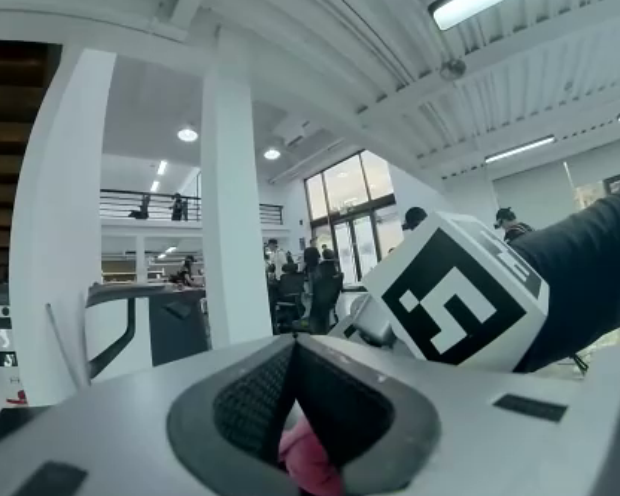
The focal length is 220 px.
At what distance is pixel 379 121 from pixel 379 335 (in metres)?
2.553

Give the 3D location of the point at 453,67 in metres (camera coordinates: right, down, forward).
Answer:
(1.041, -1.222, 1.151)

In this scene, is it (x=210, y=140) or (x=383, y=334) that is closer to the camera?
(x=383, y=334)

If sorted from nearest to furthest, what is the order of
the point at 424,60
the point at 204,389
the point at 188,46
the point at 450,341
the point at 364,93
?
the point at 204,389, the point at 450,341, the point at 188,46, the point at 424,60, the point at 364,93

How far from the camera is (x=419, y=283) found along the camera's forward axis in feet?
0.348

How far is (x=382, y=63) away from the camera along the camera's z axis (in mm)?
1517

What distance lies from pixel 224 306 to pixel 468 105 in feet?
10.683

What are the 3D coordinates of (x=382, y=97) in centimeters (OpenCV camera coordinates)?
(77.2, -152.6, 198.2)

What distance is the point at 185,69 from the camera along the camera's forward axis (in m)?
1.034

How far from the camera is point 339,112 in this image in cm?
190.2

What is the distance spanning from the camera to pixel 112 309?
92.4 cm

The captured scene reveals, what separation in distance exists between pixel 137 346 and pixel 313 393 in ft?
4.402

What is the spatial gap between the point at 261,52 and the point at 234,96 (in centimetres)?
57.2

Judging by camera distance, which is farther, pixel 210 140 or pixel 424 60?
pixel 424 60

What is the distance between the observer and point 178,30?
2.563ft

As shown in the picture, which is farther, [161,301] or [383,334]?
[161,301]

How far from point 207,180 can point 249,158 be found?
0.243 meters

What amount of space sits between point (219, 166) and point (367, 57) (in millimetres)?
1558

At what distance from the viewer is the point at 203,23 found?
0.921 meters

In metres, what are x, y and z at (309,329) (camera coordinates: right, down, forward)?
(-0.001, 0.853, 2.300)

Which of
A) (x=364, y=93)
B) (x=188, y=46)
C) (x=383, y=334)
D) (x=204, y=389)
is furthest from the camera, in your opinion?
(x=364, y=93)

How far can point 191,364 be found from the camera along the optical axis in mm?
76

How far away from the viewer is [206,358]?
0.082m
